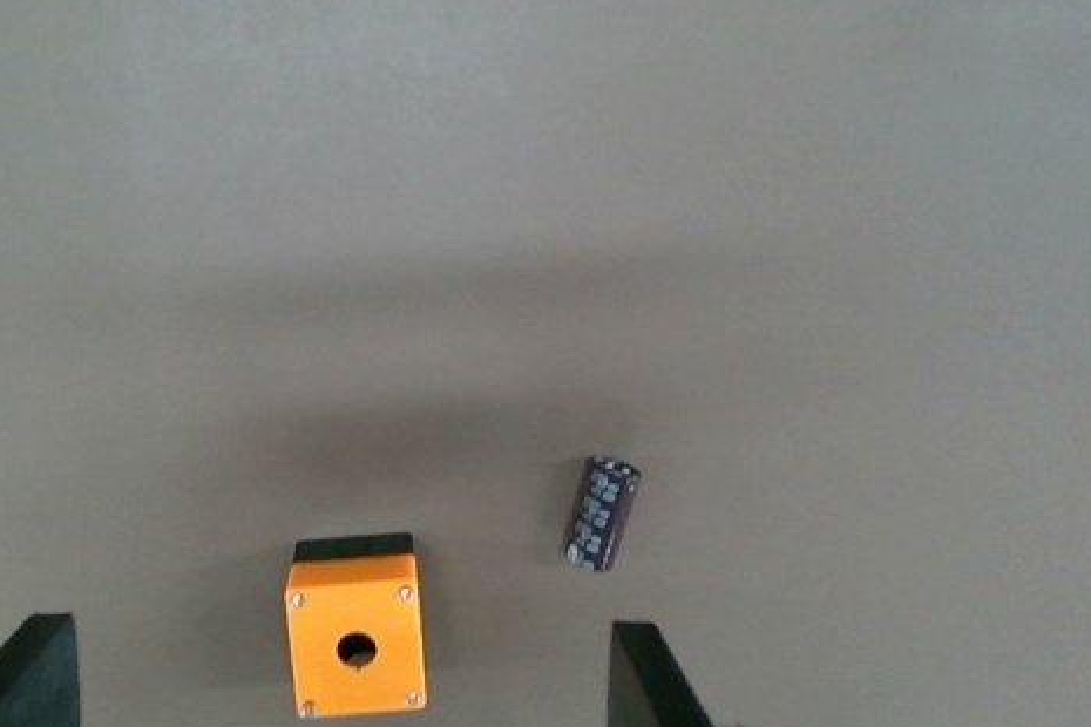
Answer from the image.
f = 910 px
* **the orange box at (x=350, y=589) est. width:** 72 millimeters
